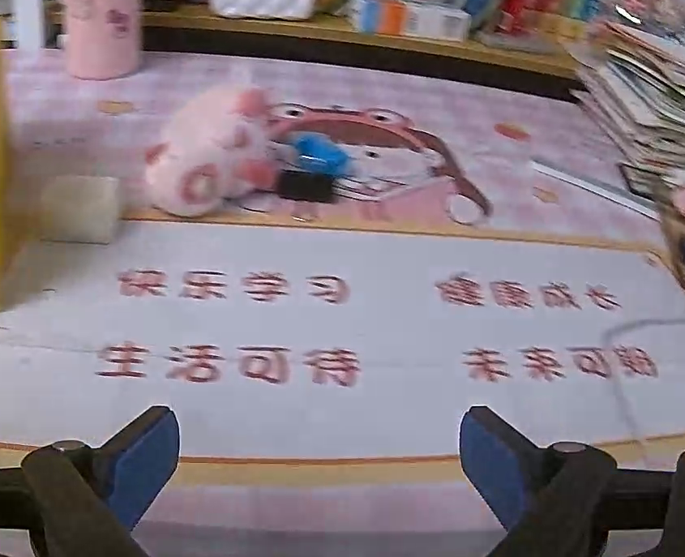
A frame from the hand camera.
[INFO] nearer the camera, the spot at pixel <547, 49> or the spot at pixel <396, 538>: The spot at pixel <396, 538>.
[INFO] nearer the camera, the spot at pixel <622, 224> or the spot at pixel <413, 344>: The spot at pixel <413, 344>.
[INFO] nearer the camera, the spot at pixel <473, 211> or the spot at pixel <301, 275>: The spot at pixel <301, 275>.
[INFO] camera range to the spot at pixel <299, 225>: 16.3 in.
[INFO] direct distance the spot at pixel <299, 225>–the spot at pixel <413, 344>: 5.0 in.
